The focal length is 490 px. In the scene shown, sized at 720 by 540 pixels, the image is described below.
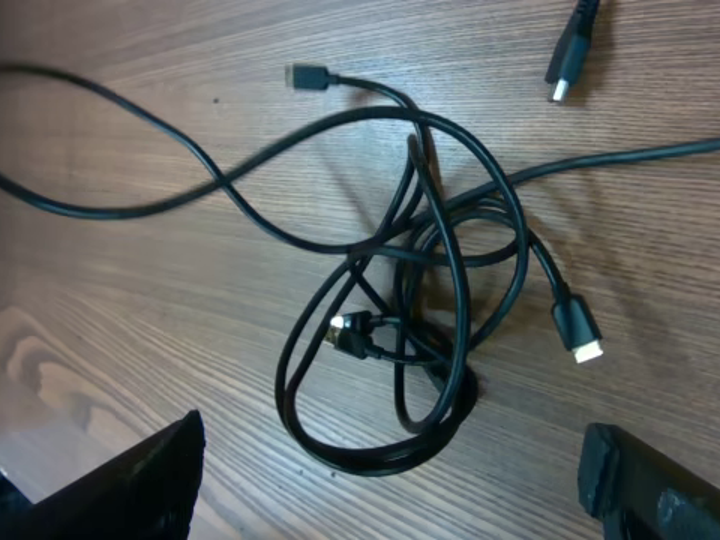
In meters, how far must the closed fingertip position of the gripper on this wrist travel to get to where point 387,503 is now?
0.25

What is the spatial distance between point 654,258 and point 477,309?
0.09m

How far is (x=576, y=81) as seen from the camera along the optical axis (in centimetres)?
23.0

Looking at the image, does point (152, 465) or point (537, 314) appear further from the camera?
point (537, 314)

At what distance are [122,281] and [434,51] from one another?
0.38 m

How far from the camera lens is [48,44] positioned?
58.2cm

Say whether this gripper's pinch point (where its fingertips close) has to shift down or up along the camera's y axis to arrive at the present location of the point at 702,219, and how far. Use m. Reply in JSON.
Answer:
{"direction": "up", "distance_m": 0.057}

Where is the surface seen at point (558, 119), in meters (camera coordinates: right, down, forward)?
(0.102, -0.077, 0.241)

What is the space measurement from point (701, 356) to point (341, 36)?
0.926 ft

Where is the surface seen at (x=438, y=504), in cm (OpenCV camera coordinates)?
(4.8, 14.2, 29.0)

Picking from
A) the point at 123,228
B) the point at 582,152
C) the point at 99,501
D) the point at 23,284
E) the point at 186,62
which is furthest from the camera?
the point at 23,284

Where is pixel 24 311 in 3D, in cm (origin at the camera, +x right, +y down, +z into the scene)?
(-42.0, 5.2, 64.3)

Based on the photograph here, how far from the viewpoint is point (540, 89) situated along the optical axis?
24.6 centimetres

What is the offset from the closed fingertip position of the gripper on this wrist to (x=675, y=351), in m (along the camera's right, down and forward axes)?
(0.138, 0.003, 0.118)

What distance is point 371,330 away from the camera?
29.6 centimetres

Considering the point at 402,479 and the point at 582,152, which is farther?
the point at 402,479

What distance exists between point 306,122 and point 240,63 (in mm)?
90

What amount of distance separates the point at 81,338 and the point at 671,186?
57.3 cm

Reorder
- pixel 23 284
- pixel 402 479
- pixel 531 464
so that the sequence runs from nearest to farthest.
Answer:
pixel 531 464, pixel 402 479, pixel 23 284

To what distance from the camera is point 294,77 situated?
1.135 ft

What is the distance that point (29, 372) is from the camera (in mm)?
640

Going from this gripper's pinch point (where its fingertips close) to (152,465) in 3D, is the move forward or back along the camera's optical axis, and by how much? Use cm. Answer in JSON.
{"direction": "back", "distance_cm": 1.7}

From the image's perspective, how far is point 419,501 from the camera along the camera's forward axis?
29.9cm

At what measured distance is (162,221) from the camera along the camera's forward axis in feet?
1.49

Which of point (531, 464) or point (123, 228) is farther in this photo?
point (123, 228)

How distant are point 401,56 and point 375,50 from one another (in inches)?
0.82

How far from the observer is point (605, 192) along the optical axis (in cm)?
22.9
